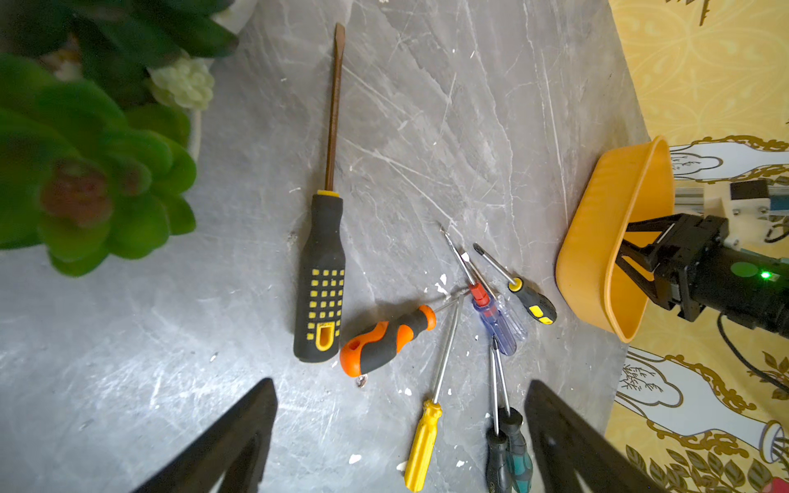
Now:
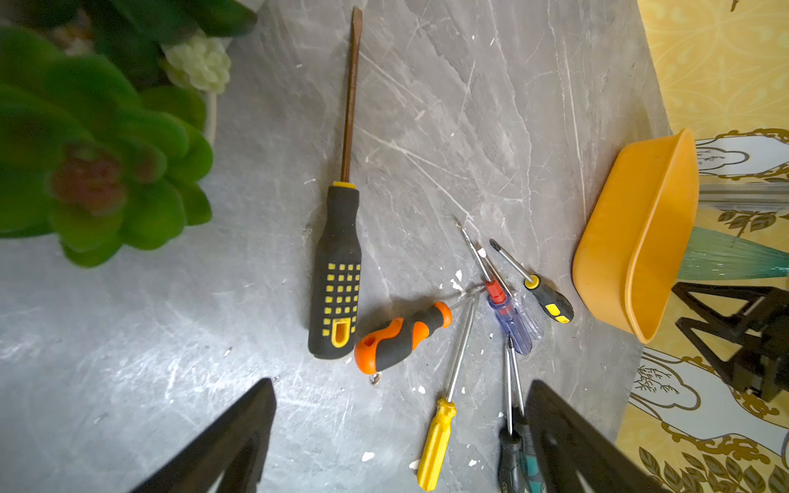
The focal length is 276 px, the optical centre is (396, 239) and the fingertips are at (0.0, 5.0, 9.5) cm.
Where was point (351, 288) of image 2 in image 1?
[335, 292]
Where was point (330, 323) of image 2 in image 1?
[314, 327]
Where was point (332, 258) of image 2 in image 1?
[316, 264]
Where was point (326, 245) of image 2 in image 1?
[310, 251]
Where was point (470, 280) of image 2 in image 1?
[455, 283]
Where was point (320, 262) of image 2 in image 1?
[305, 268]
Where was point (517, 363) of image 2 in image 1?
[502, 364]
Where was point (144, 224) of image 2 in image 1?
[130, 235]
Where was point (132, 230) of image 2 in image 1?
[118, 241]
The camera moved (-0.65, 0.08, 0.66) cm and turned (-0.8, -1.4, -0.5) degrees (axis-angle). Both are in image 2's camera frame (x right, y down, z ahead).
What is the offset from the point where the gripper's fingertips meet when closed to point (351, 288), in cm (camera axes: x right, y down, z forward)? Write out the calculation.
Match in image 1: (335, 292)
Lens distortion: small
Without the rotation = (335, 292) rotated by (0.8, 1.4, 0.5) degrees = (342, 287)
Disparity in x = 342 − 351 = -9 px, too small to triangulate
Depth ≈ 15.7 cm
Right of the camera ≈ -2.6 cm
Down from the camera ≈ 2.6 cm
From the fingertips = (right, down, depth) − fingertips = (-2.6, 2.6, 15.7) − (0.0, 5.0, 9.5) = (-2.6, -2.4, 6.2) cm
Is that point where the fingertips would close? no
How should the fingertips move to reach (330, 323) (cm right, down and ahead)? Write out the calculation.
Match in image 1: (314, 327)
Lens distortion: small
Without the rotation = (314, 327) rotated by (0.8, 1.4, 0.5) degrees = (321, 322)
Disparity in x = 321 − 330 = -9 px, too small to triangulate
Depth ≈ 15.2 cm
Right of the camera ≈ -3.7 cm
Down from the camera ≈ 4.3 cm
From the fingertips = (right, down, depth) − fingertips = (-3.7, 4.3, 15.2) − (0.0, 5.0, 9.5) = (-3.7, -0.7, 5.7) cm
Is that point where the fingertips would close? no
